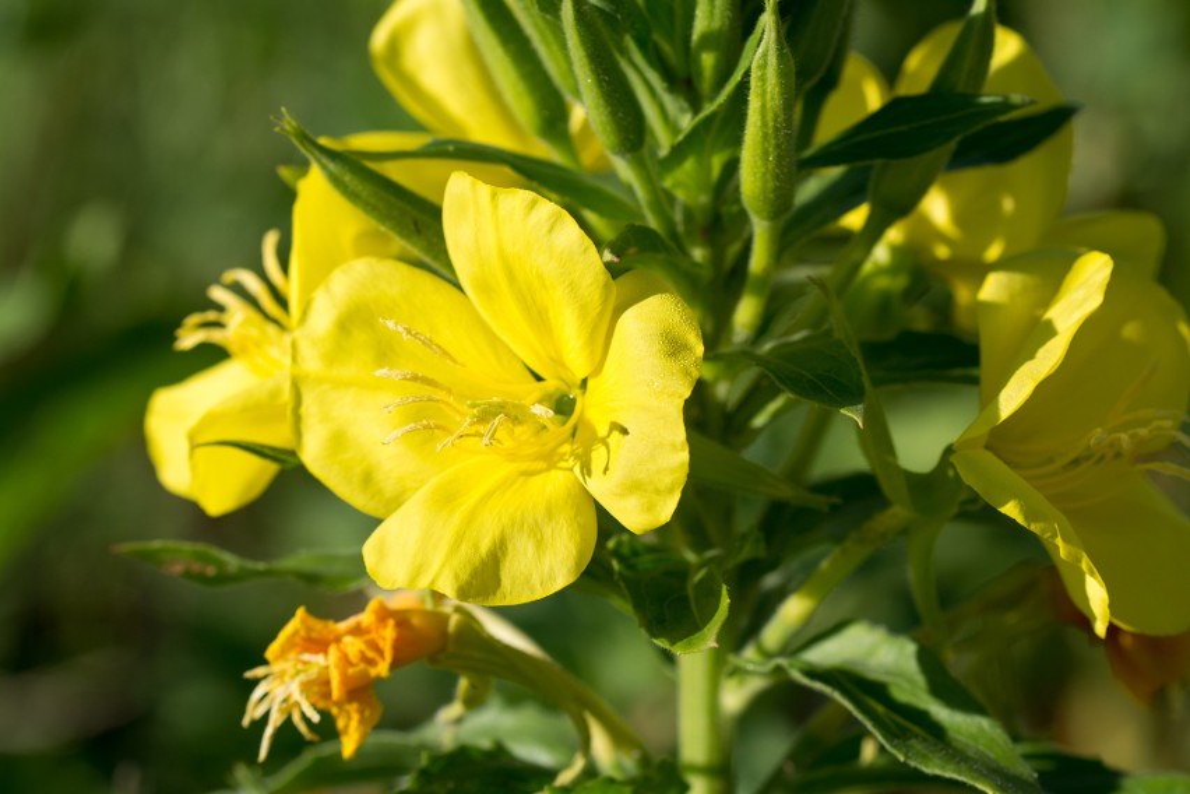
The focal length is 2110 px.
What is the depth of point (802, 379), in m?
0.223
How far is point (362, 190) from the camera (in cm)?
23.3
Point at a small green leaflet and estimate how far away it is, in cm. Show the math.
Pixel: (528, 169)
Endpoints: (347, 153), (634, 206)
Span in pixels = √((634 - 347)² + (206 - 153)²) = 292 px
Physical span ≈ 3.4 cm
Depth = focal length × physical span / span in pixels = 2110 × 3.4 / 292 = 24.6 cm
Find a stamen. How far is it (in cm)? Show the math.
Pixel: (419, 340)
Endpoints: (382, 318), (461, 365)
Span in pixels = √((461 - 382)² + (365 - 318)²) = 92 px
Physical span ≈ 1.0 cm
Depth = focal length × physical span / span in pixels = 2110 × 1.0 / 92 = 22.9 cm
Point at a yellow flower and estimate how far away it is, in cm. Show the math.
Pixel: (495, 399)
Endpoints: (331, 487), (679, 302)
Span in pixels = √((679 - 331)² + (487 - 302)²) = 394 px
Physical span ≈ 4.2 cm
Depth = focal length × physical span / span in pixels = 2110 × 4.2 / 394 = 22.5 cm
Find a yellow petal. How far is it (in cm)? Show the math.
Pixel: (641, 404)
Endpoints: (627, 527), (655, 278)
Span in pixels = √((655 - 627)² + (527 - 278)²) = 251 px
Physical span ≈ 2.6 cm
Depth = focal length × physical span / span in pixels = 2110 × 2.6 / 251 = 21.9 cm
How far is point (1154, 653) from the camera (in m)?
0.262
